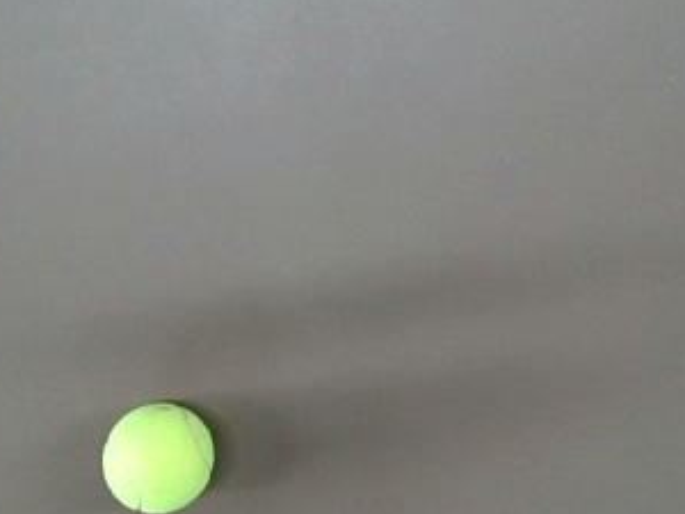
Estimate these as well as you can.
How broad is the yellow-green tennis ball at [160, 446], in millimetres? Probably around 65 millimetres.
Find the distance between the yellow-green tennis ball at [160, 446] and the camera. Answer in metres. It's roughly 0.522 metres from the lens.
